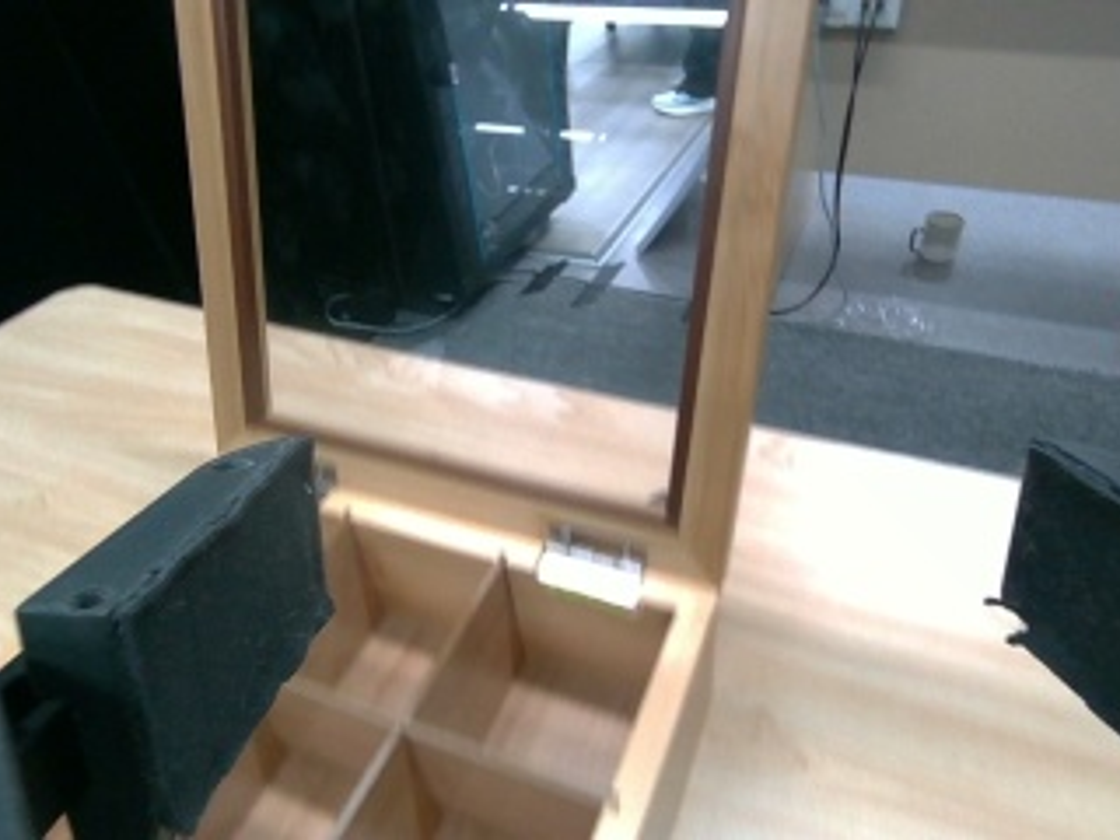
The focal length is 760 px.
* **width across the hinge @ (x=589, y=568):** 2.2 cm
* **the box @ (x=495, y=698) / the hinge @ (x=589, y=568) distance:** 7.4 cm
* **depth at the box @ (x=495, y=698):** 30.5 cm
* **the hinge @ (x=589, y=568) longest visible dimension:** 3.8 cm
